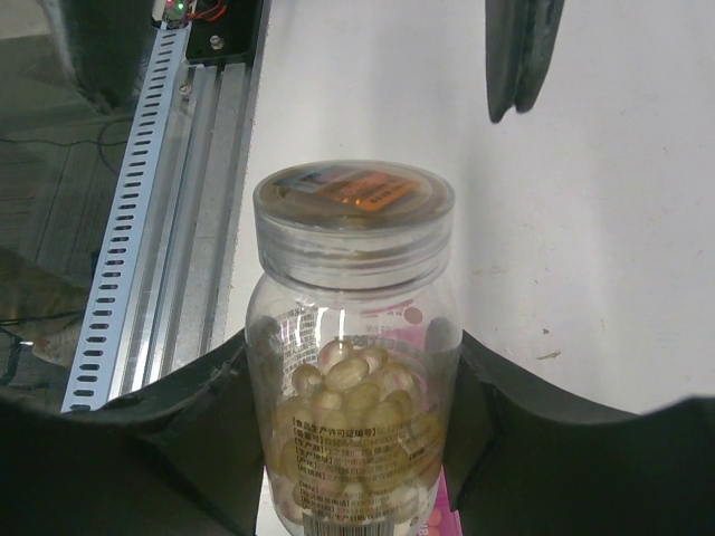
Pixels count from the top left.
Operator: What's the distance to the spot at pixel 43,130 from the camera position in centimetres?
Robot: 86.1 centimeters
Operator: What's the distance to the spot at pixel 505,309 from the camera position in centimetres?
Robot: 30.0 centimeters
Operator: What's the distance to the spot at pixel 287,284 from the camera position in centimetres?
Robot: 8.4 centimeters
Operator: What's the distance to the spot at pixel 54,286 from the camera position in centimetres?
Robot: 80.2 centimeters
